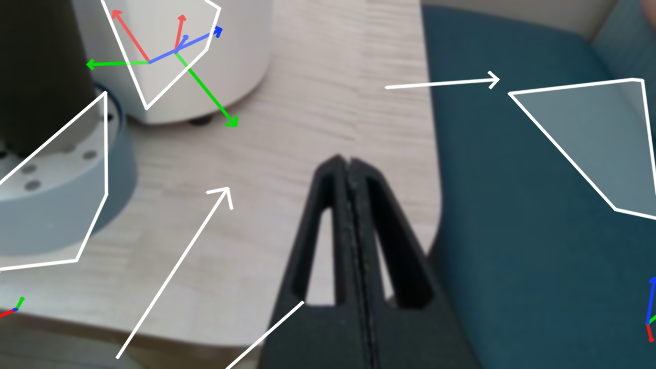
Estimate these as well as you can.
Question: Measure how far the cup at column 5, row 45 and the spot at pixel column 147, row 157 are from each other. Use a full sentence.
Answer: The estimated distance from the spot at pixel column 147, row 157 to the cup at column 5, row 45 is 13.5 centimeters.

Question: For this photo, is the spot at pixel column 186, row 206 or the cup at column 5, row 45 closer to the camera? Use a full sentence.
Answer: The nearer to the camera, of the spot at pixel column 186, row 206 and the cup at column 5, row 45, is the cup at column 5, row 45.

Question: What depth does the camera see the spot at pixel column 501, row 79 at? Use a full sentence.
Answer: From the look of it, the spot at pixel column 501, row 79 is 99.7 centimeters from the camera.

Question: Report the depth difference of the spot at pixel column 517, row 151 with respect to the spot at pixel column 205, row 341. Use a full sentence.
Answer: The range offset of the spot at pixel column 517, row 151 beyond the spot at pixel column 205, row 341 is 60.1 centimeters.

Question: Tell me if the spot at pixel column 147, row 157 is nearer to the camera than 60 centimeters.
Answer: Yes

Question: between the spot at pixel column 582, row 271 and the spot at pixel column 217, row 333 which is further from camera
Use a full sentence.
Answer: Of the spot at pixel column 582, row 271 and the spot at pixel column 217, row 333, the more distant from the viewpoint is the spot at pixel column 582, row 271.

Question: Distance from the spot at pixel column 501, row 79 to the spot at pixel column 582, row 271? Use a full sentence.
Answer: The Euclidean distance from the spot at pixel column 582, row 271 to the spot at pixel column 501, row 79 measures 49.2 centimeters.

